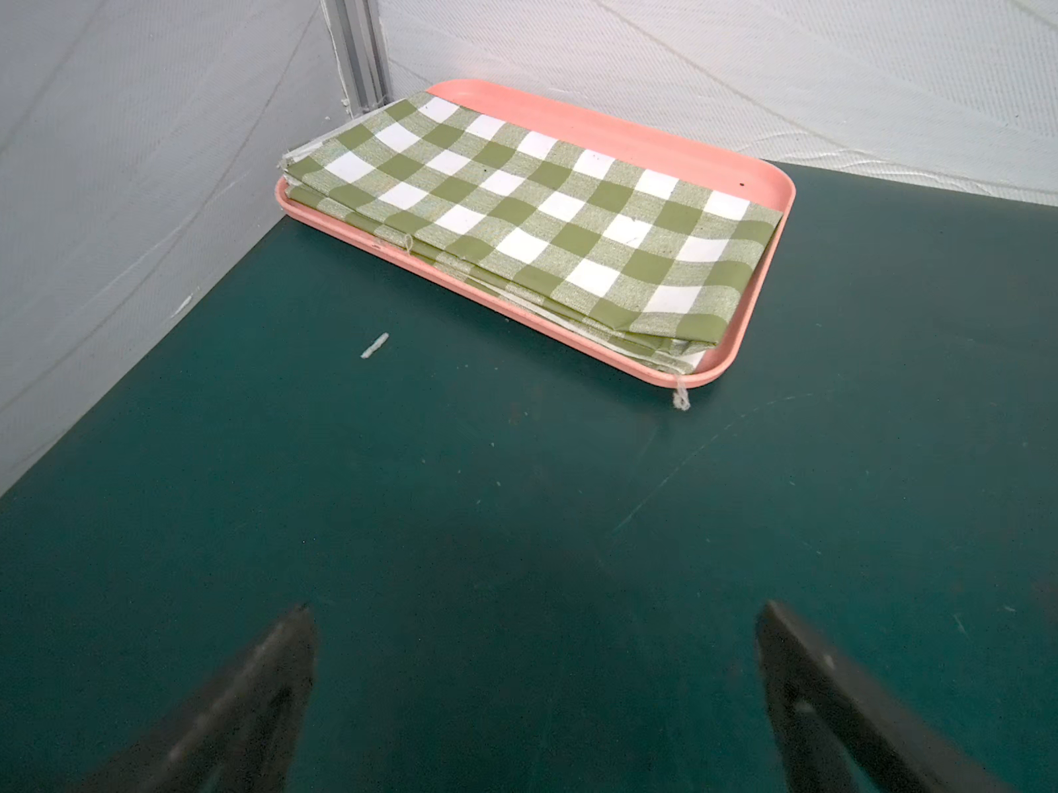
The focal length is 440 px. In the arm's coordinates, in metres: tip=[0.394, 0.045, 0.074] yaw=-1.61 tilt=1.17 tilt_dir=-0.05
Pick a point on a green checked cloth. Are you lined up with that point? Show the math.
Green checked cloth: pixel (623, 252)
Where the gripper would land if it went straight down: (533, 689)
Error right in the picture ≈ 0.051 m
Error up in the picture ≈ 0.192 m
Picture right, in the arm's axes = (cos(yaw), sin(yaw)) = (cos(-1.61), sin(-1.61)) = (-0.039, -0.999)
Picture up, in the arm's axes = (-sin(yaw), cos(yaw)) = (0.999, -0.039)
Move = error right × picture right + error up × picture up = 0.051 × (-0.039, -0.999) + 0.192 × (0.999, -0.039) = (0.190, -0.058) m
Target = tip + move = (0.394, 0.045) + (0.190, -0.058) = (0.584, -0.013) m
Distance to move = √(0.190² + (-0.058)²) = 0.199 m
Lined up (within 0.02 m)? 0.199 ≥ 0.02, so no
